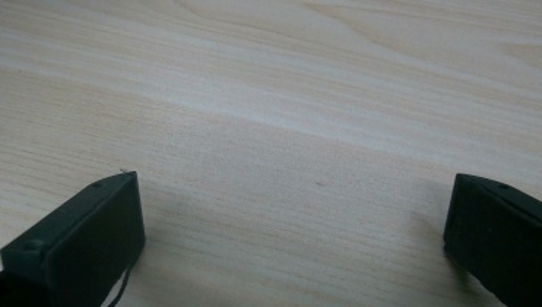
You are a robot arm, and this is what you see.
Am I right that the spot at pixel <164, 10> is closer to the camera than the spot at pixel <189, 168>, or not? True or false?

False.

Report the depth difference of the spot at pixel <195, 237> with respect to the spot at pixel <116, 252>.

3.0 centimetres.

What is the depth value of the spot at pixel <389, 104>?

12.6 centimetres.

Depth of the spot at pixel <54, 206> from the viewer?

10.2 centimetres.

Is it more than 20 centimetres from the camera to the spot at pixel <254, 291>? True or false?

False.

